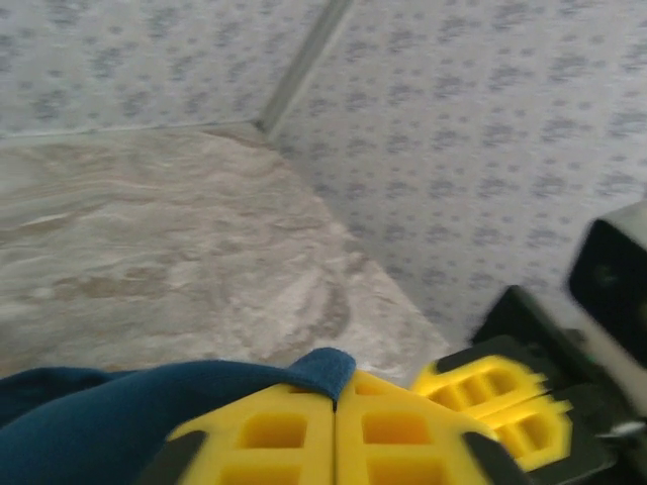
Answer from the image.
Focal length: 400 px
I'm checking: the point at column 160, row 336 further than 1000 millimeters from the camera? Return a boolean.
false
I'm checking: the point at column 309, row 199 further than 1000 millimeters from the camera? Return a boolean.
false
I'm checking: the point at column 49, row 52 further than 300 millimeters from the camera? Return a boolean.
true
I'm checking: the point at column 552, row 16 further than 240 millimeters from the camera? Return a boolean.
true
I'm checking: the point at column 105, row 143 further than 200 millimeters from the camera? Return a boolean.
true
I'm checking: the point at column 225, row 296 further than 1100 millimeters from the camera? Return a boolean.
false
